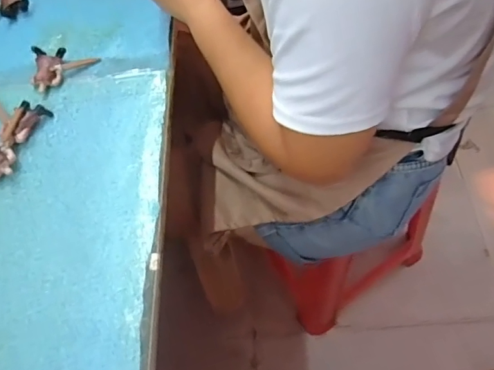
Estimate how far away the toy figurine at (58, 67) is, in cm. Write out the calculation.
Edge pixels: (35, 60), (100, 60)
Real size ≈ 7.9 cm
Size in pixels = 100 − 35 = 65 px
Focal length ≈ 440 px
Depth = focal length × real size ÷ size in pixels = 440 × 7.9 ÷ 65 = 53.5 cm
